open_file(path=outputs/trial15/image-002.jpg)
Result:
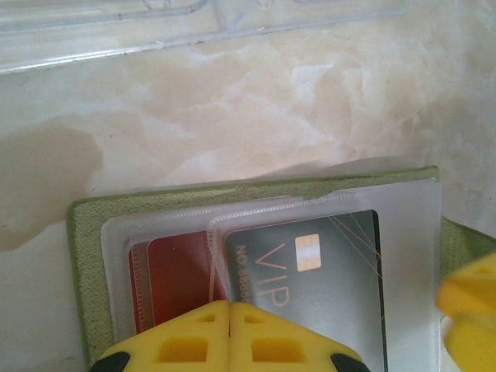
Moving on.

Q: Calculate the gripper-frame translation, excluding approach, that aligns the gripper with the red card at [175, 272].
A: Left by 1.5 cm and up by 1.5 cm
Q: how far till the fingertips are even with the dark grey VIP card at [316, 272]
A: 2.1 cm
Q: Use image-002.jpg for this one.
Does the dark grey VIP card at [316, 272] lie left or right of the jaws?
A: Right
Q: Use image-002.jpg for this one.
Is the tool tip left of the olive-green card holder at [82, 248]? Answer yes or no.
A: No
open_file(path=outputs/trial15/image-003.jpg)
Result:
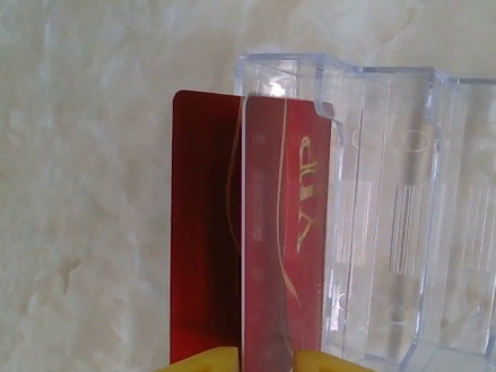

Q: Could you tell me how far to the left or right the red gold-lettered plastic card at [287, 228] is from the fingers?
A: Right by 0.5 cm
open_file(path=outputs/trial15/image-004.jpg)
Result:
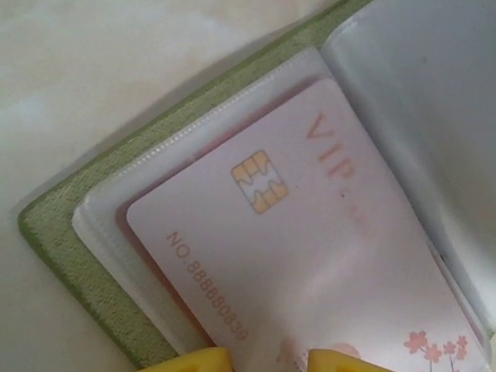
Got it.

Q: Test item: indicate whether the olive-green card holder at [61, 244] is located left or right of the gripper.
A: Left
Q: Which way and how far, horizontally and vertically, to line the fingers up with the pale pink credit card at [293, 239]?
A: Right by 0.6 cm and up by 2.4 cm
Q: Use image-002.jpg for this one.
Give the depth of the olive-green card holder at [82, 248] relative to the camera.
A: 8.2 cm
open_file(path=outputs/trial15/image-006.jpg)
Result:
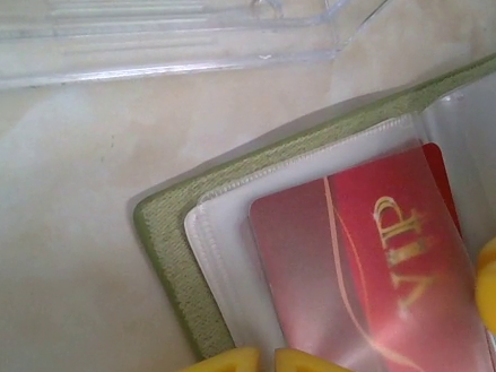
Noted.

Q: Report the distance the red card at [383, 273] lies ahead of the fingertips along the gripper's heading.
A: 1.7 cm
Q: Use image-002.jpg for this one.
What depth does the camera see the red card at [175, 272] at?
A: 9.0 cm
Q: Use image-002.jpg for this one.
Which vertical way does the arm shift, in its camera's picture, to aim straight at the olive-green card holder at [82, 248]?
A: Up
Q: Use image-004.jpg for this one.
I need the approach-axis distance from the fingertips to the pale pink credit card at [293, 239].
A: 1.4 cm
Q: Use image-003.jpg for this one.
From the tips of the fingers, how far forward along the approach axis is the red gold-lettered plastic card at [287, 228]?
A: 3.3 cm
